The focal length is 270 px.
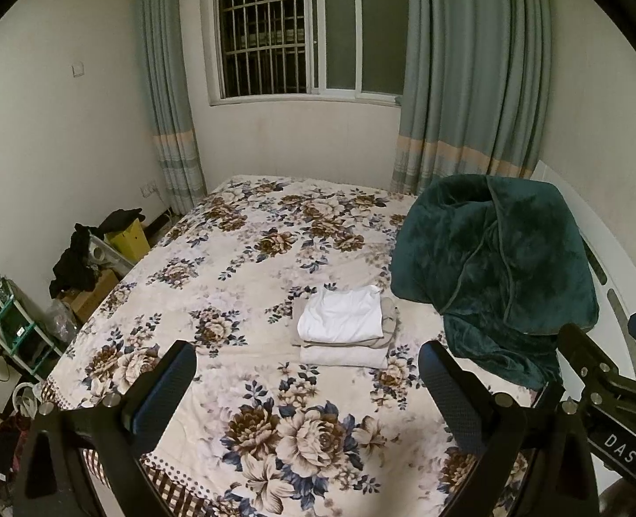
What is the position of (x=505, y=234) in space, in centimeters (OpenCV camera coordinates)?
(69.7, -9.1, 83.0)

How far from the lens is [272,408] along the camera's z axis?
61.9cm

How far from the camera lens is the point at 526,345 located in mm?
678

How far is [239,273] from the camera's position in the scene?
99.4 cm

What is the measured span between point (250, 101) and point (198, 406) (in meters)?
1.716

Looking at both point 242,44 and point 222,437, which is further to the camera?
point 242,44

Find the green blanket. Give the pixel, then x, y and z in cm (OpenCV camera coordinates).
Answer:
(493,263), at (64.1, 1.4, 83.8)

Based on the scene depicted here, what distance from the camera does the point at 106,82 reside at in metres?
1.139

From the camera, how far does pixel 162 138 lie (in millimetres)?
1681

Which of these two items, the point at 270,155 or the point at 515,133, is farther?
the point at 270,155

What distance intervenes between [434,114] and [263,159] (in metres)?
1.155

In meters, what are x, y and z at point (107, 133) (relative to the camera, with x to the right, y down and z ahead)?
(-1.465, -0.900, 1.320)

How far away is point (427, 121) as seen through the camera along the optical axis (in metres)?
1.269

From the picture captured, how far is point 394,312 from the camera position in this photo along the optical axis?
729 millimetres

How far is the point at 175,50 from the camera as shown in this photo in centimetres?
126.6

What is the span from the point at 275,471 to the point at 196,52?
226.4 centimetres

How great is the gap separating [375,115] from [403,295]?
3.509ft

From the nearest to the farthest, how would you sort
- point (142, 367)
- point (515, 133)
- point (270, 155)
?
point (142, 367) → point (515, 133) → point (270, 155)
